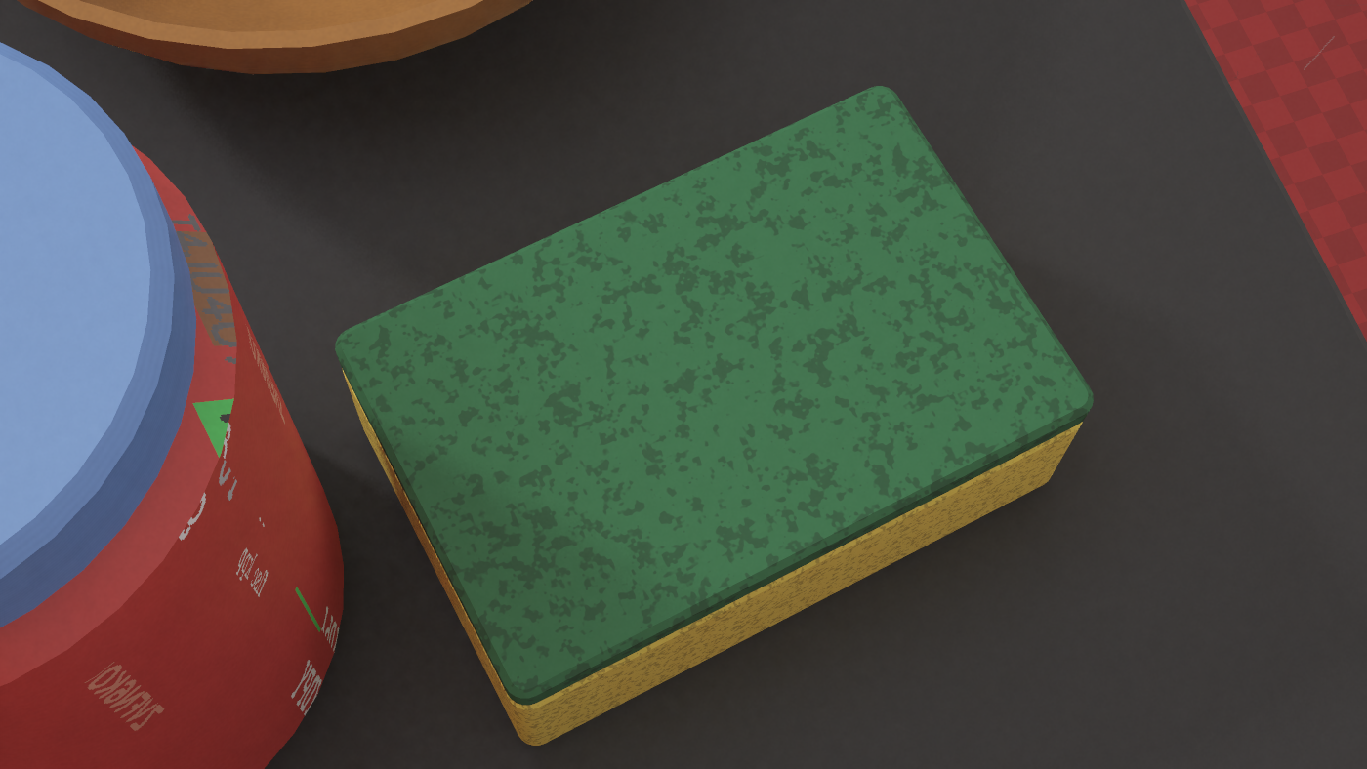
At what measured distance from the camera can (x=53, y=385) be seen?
19.6cm

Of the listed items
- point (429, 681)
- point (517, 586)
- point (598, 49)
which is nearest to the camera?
point (517, 586)

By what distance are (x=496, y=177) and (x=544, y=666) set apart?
10.1 cm

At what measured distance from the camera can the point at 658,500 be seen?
277 mm

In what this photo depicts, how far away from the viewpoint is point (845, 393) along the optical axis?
28.4 centimetres

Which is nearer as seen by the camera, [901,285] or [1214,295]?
[901,285]

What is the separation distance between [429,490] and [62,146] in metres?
0.086

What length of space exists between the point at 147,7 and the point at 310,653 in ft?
0.394

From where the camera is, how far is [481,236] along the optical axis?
0.330 m

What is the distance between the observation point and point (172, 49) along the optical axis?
300 mm

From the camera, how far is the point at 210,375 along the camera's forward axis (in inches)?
8.52

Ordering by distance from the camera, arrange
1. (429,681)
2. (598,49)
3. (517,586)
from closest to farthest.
(517,586)
(429,681)
(598,49)

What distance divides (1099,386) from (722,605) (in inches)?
3.32

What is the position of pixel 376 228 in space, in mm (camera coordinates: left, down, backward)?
(52, -26, -330)

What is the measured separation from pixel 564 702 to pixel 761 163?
86 mm

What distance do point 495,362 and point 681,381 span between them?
0.089ft

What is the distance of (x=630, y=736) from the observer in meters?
0.298

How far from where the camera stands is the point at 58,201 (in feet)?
0.671

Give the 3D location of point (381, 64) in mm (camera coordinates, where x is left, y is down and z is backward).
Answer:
(53, -56, -342)

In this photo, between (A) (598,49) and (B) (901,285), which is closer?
(B) (901,285)

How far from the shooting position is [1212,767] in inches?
11.73

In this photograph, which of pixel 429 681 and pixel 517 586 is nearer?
pixel 517 586

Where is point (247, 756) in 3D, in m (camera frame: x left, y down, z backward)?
(0.062, 0.053, -0.279)
